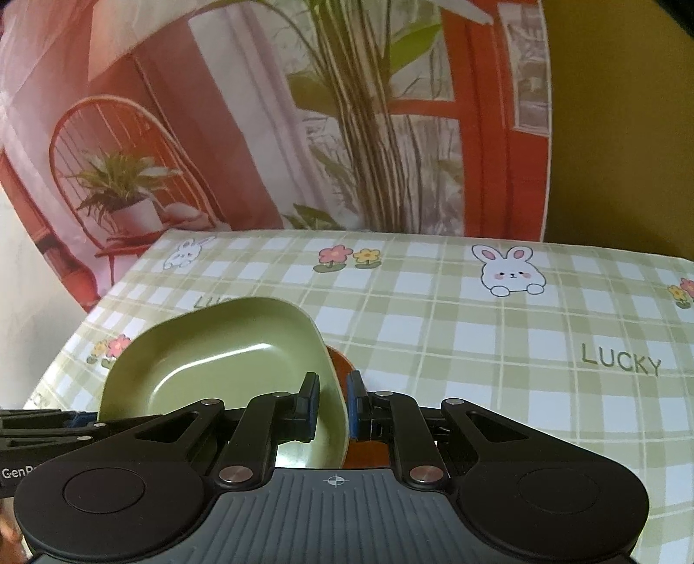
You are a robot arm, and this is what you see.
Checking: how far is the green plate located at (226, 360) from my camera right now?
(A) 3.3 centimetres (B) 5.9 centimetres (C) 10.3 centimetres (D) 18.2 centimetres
D
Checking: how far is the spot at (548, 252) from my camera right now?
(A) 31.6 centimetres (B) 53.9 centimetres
A
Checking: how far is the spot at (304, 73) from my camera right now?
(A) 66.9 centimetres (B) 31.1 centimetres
B
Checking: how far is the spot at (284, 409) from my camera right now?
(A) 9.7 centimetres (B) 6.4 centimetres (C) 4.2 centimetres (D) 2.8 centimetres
A
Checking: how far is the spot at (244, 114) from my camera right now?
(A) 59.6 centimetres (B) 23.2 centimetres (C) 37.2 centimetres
C
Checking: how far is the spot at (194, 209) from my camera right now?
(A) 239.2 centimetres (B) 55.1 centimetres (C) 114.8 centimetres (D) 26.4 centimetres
B
